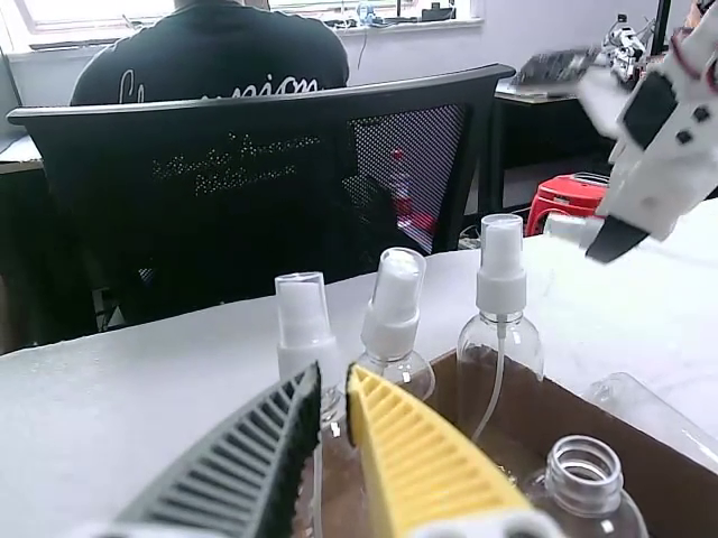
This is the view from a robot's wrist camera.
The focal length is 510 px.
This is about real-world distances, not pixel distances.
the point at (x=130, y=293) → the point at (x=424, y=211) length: 15 in
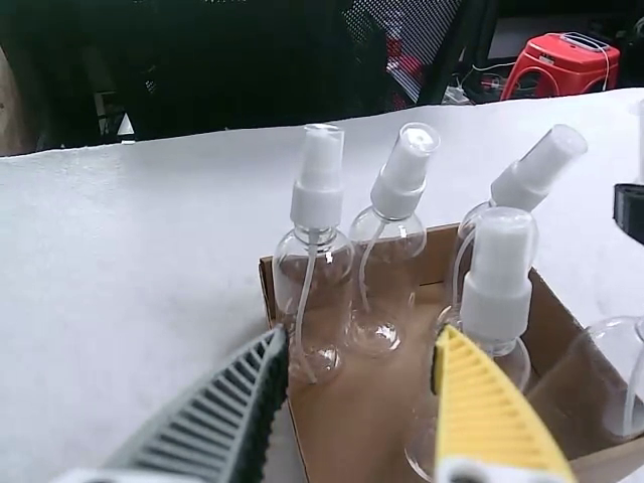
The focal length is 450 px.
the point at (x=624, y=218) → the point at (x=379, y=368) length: 7 in
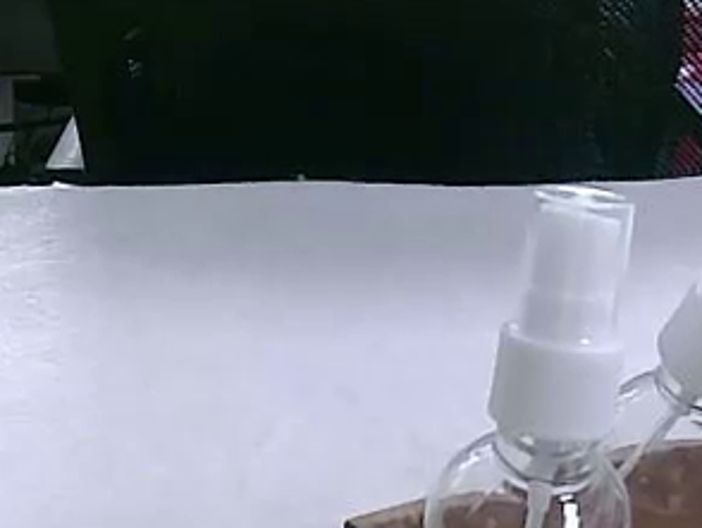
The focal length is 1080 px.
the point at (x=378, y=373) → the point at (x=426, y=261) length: 3 in
